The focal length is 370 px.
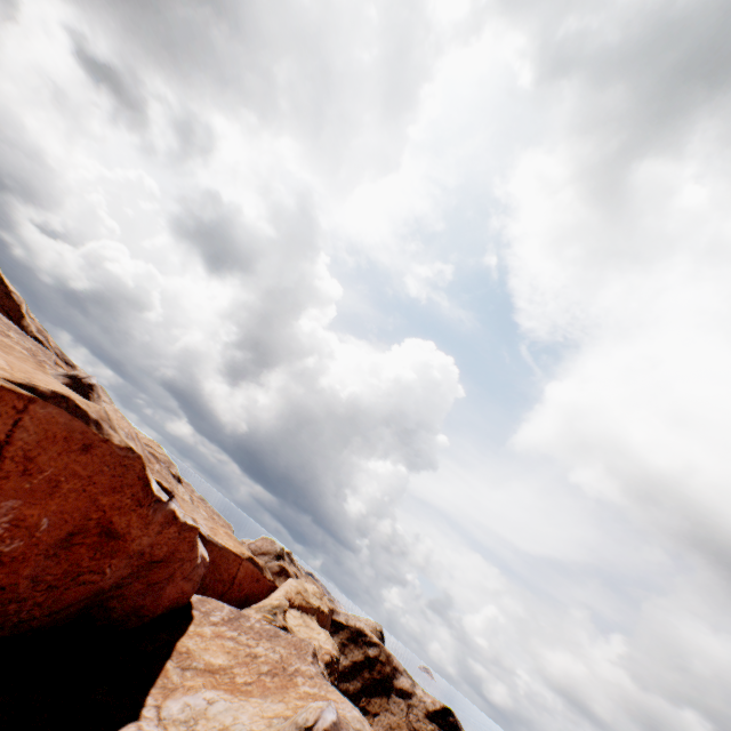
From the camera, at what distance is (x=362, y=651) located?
1724 inches

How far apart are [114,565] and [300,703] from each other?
38.1ft

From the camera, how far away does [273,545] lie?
5603 cm

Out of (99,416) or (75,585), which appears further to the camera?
(75,585)

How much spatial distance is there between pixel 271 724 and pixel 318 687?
15.3 feet

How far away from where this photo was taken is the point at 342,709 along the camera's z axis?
61.2 feet

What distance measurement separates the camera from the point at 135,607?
20500mm

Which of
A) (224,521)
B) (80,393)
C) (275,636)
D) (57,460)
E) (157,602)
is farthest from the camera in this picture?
(224,521)

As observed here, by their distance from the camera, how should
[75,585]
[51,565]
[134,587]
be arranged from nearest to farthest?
[51,565] < [75,585] < [134,587]

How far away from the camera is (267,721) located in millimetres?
16375

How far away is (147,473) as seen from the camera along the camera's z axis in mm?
15320

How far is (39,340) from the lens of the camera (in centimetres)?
4856

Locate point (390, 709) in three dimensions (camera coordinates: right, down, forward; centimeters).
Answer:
(265, 3710, 3938)

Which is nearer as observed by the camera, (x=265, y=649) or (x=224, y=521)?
(x=265, y=649)

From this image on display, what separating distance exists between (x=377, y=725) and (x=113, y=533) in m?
40.0

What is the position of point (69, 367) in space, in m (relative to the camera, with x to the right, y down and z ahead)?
(-43.89, 0.25, 54.12)

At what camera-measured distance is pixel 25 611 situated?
14109 mm

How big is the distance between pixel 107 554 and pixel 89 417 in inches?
283

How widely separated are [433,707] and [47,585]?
42775 mm

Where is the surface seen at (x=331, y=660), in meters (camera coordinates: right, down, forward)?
(-3.05, 26.76, 33.12)

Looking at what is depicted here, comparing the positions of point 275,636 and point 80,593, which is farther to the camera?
point 275,636

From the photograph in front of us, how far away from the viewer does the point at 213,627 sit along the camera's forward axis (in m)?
22.9

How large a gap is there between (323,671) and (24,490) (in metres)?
31.3
